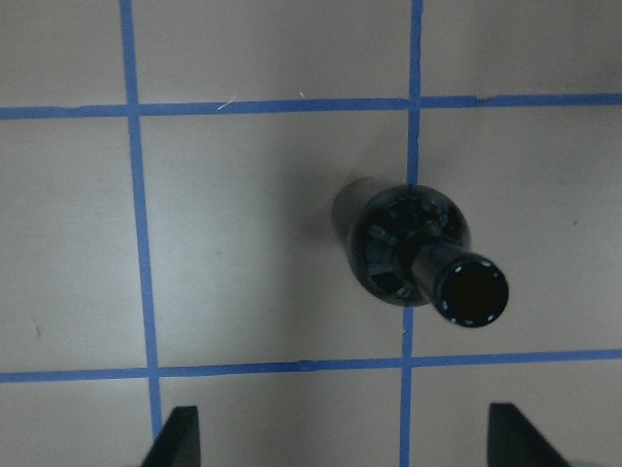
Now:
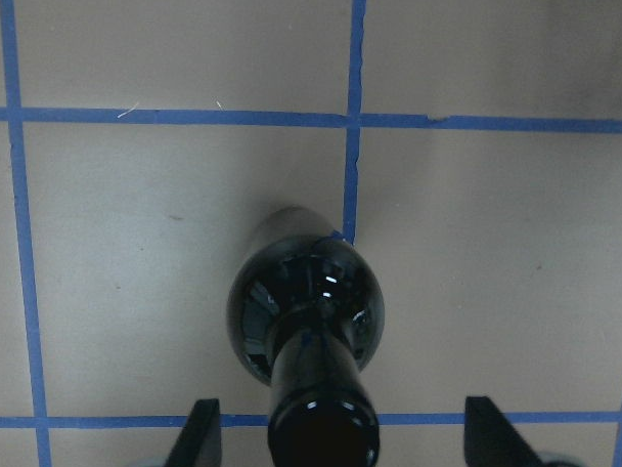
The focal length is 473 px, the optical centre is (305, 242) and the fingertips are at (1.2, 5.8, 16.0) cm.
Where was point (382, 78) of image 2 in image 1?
[437, 66]
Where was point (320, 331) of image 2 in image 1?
[438, 243]
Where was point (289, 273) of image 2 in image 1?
[396, 214]
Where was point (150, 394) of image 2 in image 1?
[248, 344]
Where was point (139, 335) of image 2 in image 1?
[238, 293]
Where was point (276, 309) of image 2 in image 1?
[393, 239]
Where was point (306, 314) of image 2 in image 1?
[419, 237]
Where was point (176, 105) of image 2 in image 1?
[266, 97]
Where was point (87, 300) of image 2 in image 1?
[193, 265]
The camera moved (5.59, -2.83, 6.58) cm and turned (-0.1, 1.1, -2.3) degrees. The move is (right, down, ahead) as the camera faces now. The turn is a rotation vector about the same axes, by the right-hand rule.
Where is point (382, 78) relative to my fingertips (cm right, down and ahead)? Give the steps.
Match in image 1: (437, 66)
Lens distortion: small
Corrected for the turn = (437, 66) rotated by (0.1, -1.1, 2.3) degrees = (434, 71)
Parallax in x = 434 - 382 = 52 px
Pixels from centre = 434 - 305 = 129 px
Depth = (focal length × move right - pixels from centre × move ahead) / parallax = (473 × 5.59 - 129 × 6.58) / 52 = (2644.07 - 848.82) / 52 = 1795.25 / 52 = 34.5 cm
Right of the camera = (x - centre x) × depth / focal length = (382 - 305) × 34.5 / 473 = 5.6 cm
Down from the camera = (y - centre y) × depth / focal length = (78 - 242) × 34.5 / 473 = -12.0 cm
From the fingertips = (right, down, depth) - fingertips = (5.6, -12.0, 34.5) - (1.2, 5.8, 16.0) = (4.4, -17.8, 18.5) cm
If I closed now, would that point be between the fingertips? no
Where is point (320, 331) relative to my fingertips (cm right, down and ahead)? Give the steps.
Match in image 1: (438, 243)
Lens distortion: small
Corrected for the turn = (438, 243) rotated by (0.1, -1.1, 2.3) degrees = (428, 247)
Parallax in x = 428 - 320 = 108 px
Pixels from centre = 428 - 305 = 123 px
Depth = (focal length × move right - pixels from centre × move ahead) / parallax = (473 × 5.59 - 123 × 6.58) / 108 = (2644.07 - 809.34) / 108 = 1834.73 / 108 = 17.0 cm
Right of the camera = (x - centre x) × depth / focal length = (320 - 305) × 17.0 / 473 = 0.5 cm
Down from the camera = (y - centre y) × depth / focal length = (331 - 242) × 17.0 / 473 = 3.2 cm
From the fingertips = (right, down, depth) - fingertips = (0.5, 3.2, 17.0) - (1.2, 5.8, 16.0) = (-0.7, -2.6, 1.0) cm
If I closed now, would that point be between the fingertips? no
